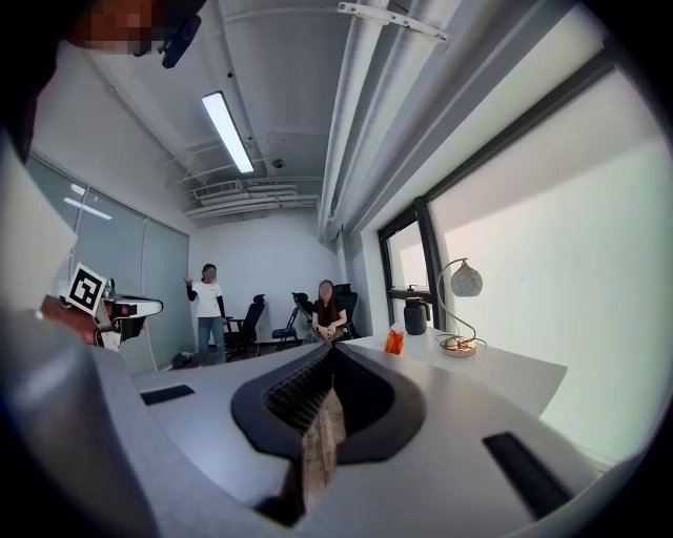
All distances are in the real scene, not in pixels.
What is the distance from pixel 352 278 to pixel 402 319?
1.175 m

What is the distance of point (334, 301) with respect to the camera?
1934 millimetres

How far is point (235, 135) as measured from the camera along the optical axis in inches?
49.32

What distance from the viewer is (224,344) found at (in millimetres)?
1928

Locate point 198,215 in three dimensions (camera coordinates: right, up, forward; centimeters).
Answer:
(-275.0, 105.7, 250.7)

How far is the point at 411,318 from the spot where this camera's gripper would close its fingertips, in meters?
0.935

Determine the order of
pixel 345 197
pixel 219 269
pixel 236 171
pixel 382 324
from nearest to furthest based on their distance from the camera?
pixel 345 197, pixel 382 324, pixel 236 171, pixel 219 269

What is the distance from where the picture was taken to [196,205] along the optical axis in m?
2.691

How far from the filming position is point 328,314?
1891mm

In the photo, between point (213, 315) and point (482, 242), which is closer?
point (482, 242)

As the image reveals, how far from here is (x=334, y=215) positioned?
208.1 cm

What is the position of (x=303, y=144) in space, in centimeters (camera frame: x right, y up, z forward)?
(-51.2, 196.3, 211.0)

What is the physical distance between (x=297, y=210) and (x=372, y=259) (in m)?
1.989

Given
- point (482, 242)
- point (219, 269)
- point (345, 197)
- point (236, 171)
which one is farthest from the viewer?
point (219, 269)

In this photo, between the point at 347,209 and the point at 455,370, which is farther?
the point at 347,209

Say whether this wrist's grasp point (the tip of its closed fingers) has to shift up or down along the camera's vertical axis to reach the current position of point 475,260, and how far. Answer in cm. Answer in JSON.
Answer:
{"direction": "up", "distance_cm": 11.1}

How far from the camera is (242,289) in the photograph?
287.7cm

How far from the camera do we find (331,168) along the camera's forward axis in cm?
111.7

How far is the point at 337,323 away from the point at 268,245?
2127mm

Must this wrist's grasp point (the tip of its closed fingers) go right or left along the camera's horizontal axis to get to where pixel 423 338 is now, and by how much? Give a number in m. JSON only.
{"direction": "right", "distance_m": 0.499}

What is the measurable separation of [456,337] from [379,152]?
4.305 ft

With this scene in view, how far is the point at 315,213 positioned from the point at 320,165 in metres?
0.963

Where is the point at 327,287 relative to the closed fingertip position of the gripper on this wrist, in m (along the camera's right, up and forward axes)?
(-0.094, -0.177, 1.824)

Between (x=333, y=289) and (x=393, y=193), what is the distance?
4.162 ft

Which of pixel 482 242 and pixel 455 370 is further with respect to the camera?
pixel 482 242

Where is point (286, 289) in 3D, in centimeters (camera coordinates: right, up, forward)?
(-95.3, -40.4, 298.5)

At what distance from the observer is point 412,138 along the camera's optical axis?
831mm
